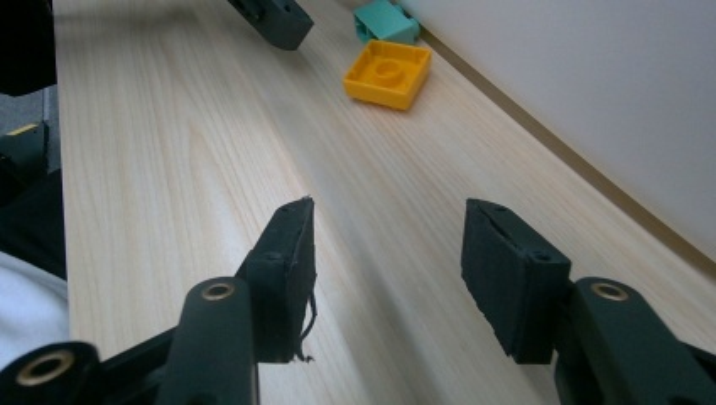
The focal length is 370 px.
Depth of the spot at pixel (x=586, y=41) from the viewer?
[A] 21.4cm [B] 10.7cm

[B] 10.7cm

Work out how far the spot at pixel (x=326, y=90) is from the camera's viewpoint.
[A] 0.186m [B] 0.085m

[A] 0.186m

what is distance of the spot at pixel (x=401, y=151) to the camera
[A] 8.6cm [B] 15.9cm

[B] 15.9cm

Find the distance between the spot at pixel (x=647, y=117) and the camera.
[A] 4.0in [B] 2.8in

[A] 4.0in

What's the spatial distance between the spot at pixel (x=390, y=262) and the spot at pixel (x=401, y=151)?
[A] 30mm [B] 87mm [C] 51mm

[C] 51mm

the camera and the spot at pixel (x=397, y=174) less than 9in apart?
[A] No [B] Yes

[B] Yes

